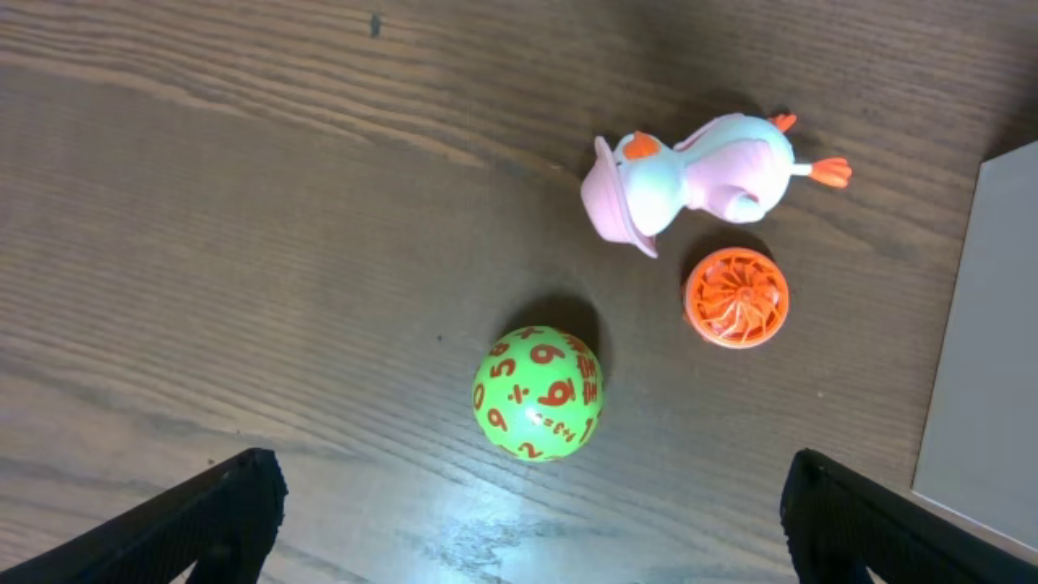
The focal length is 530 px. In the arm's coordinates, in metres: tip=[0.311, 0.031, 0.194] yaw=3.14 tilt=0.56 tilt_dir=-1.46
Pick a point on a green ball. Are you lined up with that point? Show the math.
Green ball: pixel (539, 390)
Where the gripper would land: (540, 399)
Error right in the image ≈ -0.001 m
Error up in the image ≈ 0.004 m
Image right, in the arm's axes = (cos(yaw), sin(yaw)) = (cos(3.14), sin(3.14)) = (-1.000, 0.002)
Image up, in the arm's axes = (-sin(yaw), cos(yaw)) = (-0.002, -1.000)
Move = error right × image right + error up × image up = -0.001 × (-1.000, 0.002) + 0.004 × (-0.002, -1.000) = (0.001, -0.004) m
Goal = tip + move = (0.311, 0.031) + (0.001, -0.004) = (0.312, 0.027) m
Length of the move = √(0.001² + (-0.004)²) = 0.004 m
Lined up (within 0.02 m)? 0.004 < 0.02, so yes
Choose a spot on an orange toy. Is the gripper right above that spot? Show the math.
Orange toy: pixel (737, 291)
Where the gripper would land: (540, 399)
Error right in the image ≈ 0.099 m
Error up in the image ≈ 0.052 m
Image right, in the arm's axes = (cos(yaw), sin(yaw)) = (cos(3.14), sin(3.14)) = (-1.000, 0.002)
Image up, in the arm's axes = (-sin(yaw), cos(yaw)) = (-0.002, -1.000)
Move = error right × image right + error up × image up = 0.099 × (-1.000, 0.002) + 0.052 × (-0.002, -1.000) = (-0.099, -0.052) m
Goal = tip + move = (0.311, 0.031) + (-0.099, -0.052) = (0.212, -0.021) m
Length of the move = √((-0.099)² + (-0.052)²) = 0.112 m
Lined up (within 0.02 m)? 0.112 ≥ 0.02, so no
